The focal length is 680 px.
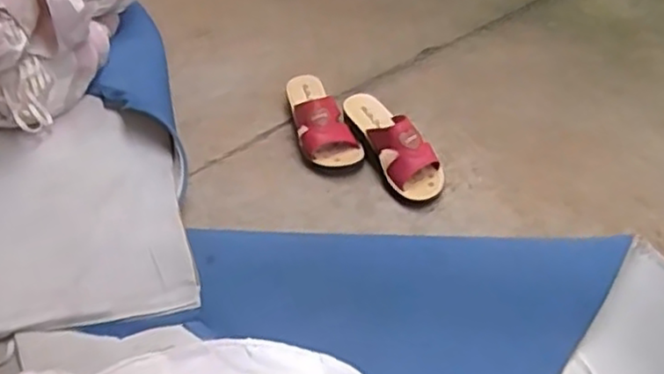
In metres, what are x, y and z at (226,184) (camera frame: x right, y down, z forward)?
(-0.165, -0.004, 1.070)

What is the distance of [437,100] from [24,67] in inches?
26.80

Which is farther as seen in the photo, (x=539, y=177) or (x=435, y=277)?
(x=539, y=177)

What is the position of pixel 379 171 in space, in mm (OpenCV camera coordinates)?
(73, -24, 1046)

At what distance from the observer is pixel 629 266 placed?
84.1 centimetres

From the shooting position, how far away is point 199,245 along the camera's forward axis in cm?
95.8

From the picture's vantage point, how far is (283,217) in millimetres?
1019

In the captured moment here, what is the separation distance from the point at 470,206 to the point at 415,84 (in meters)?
0.293

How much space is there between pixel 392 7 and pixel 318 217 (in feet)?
1.715

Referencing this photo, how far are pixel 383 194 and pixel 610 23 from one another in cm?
61.1

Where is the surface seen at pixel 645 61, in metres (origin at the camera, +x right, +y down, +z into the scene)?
(0.556, -0.222, 1.198)

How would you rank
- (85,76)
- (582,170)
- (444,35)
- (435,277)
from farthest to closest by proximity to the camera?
(444,35) > (85,76) > (582,170) > (435,277)

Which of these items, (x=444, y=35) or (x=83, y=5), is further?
(x=444, y=35)

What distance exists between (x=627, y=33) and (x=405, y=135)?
0.551 meters

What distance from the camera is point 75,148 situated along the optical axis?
3.671 feet

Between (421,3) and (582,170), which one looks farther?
(421,3)

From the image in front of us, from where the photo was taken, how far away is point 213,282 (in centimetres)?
92.8

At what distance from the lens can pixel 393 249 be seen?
2.992 ft

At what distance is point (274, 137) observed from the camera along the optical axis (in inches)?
44.45

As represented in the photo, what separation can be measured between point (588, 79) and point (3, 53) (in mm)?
940

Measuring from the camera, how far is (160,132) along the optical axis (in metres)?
1.095

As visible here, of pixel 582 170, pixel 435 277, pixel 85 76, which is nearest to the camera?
pixel 435 277

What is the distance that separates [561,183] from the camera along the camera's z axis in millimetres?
1014
